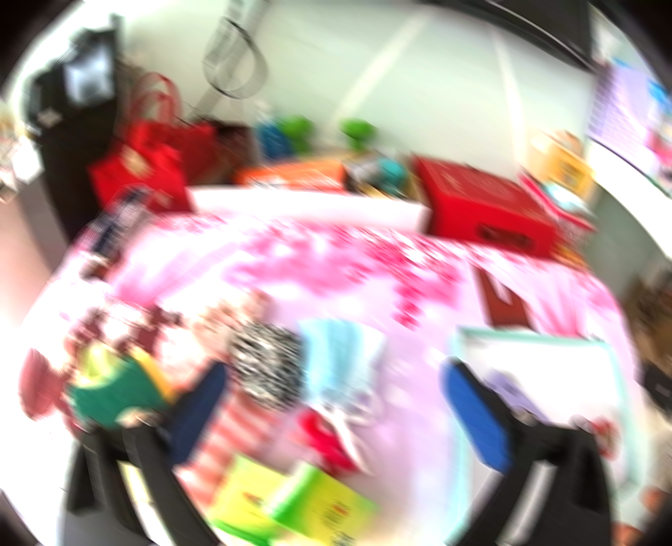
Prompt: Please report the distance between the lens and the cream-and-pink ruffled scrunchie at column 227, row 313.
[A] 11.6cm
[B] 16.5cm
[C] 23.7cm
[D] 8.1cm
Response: C

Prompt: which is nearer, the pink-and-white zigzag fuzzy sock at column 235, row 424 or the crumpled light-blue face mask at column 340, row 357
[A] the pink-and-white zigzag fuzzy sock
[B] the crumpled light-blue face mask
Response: A

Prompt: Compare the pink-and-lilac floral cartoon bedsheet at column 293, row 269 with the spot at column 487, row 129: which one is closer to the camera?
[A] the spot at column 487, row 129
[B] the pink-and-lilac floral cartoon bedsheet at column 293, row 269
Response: B

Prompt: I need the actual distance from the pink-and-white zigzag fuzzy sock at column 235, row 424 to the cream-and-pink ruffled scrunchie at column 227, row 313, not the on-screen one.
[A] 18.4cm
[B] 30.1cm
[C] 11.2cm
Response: C

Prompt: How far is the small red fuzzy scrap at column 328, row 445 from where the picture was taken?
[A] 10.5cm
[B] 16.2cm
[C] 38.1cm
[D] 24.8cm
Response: B

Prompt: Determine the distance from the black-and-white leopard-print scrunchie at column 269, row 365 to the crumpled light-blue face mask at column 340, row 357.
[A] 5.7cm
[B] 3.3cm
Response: A

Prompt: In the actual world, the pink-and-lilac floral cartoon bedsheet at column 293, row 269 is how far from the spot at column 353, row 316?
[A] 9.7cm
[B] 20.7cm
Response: A

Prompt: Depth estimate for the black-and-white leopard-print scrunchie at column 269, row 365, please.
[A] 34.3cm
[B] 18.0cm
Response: B

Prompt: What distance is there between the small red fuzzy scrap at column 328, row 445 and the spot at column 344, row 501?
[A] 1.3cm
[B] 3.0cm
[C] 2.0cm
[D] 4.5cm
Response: D

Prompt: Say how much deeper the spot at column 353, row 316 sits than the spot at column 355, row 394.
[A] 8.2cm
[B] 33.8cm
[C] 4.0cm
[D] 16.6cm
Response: A

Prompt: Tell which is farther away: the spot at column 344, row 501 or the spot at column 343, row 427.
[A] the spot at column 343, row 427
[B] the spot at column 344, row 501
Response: A

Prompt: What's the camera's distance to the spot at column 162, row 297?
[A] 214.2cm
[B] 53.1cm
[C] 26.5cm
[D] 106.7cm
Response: C

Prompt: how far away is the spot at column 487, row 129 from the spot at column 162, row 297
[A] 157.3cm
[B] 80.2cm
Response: B

